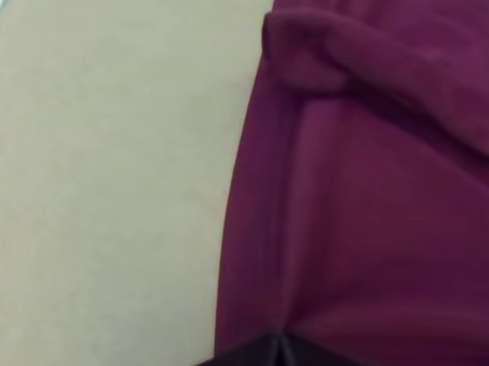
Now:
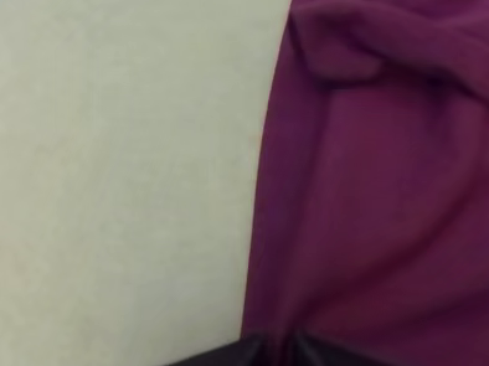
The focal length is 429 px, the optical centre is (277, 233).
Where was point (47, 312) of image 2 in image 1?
[26, 343]
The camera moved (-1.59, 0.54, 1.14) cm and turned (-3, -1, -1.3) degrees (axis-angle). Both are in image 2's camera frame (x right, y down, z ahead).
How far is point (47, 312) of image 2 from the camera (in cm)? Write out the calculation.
Match in image 1: (26, 343)
Lens distortion: too large to triangulate
Depth by eye ~ 16.2 cm
